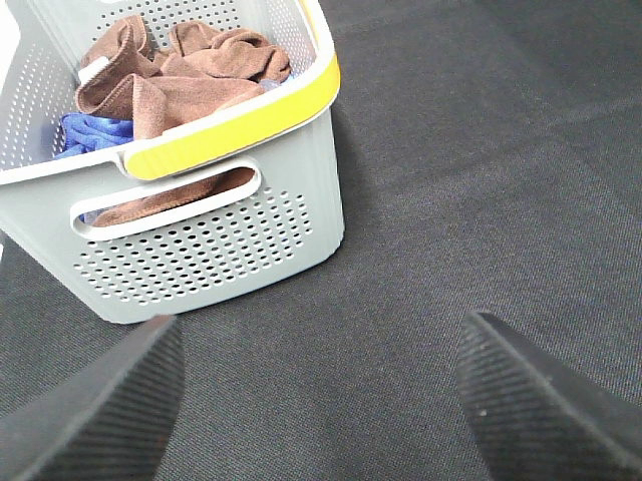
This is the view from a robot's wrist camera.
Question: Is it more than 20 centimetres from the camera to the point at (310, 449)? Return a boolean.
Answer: True

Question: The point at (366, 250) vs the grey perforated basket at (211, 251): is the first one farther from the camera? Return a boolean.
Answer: True

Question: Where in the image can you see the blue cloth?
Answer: (89, 130)

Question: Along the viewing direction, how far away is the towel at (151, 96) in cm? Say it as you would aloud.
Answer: Forty centimetres.

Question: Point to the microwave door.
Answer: Microwave door not visible.

